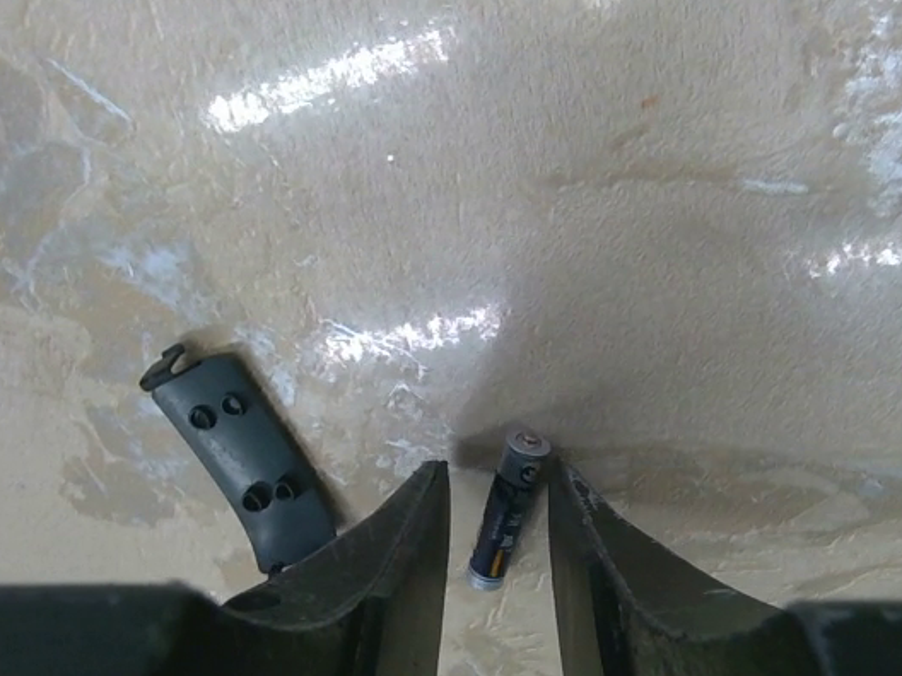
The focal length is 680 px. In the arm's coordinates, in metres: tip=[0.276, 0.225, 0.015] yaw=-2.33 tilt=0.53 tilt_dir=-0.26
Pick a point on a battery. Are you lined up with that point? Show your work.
Battery: at (515, 489)
Where the gripper would land: (497, 476)
Gap right in the image: about 0.003 m
Gap up in the image: about -0.002 m
Image right, in the arm's axes = (cos(yaw), sin(yaw)) = (cos(-2.33), sin(-2.33)) = (-0.688, -0.725)
Image up, in the arm's axes = (-sin(yaw), cos(yaw)) = (0.725, -0.688)
Move = gap right * image right + gap up * image up = 0.003 * (-0.688, -0.725) + (-0.002) * (0.725, -0.688) = (-0.004, -0.001) m
Target = tip + move = (0.276, 0.225) + (-0.004, -0.001) = (0.272, 0.224) m
Distance to move = sqrt((-0.004)^2 + (-0.001)^2) = 0.004 m
Lined up (within 0.02 m)? 0.004 < 0.02, so yes
